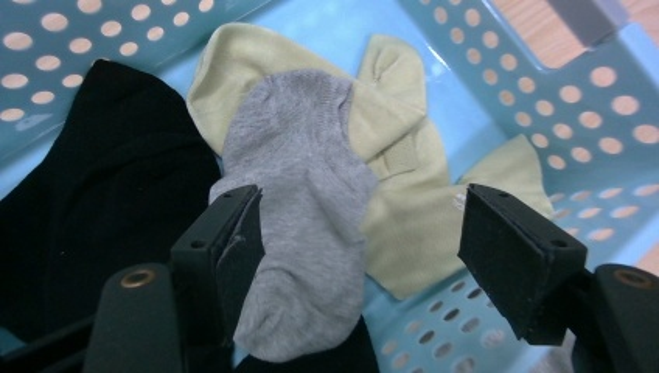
* **the basket wall near column 589, row 117 to the black sock near column 101, row 193 straight line (inches):** 9.1
* **the grey sock near column 303, row 202 observed depth (inches):** 6.7
* **lens-to-black sock near column 101, row 193 distance (inches):** 6.2
* **the basket wall near column 589, row 117 distance to camera (inches):** 6.2
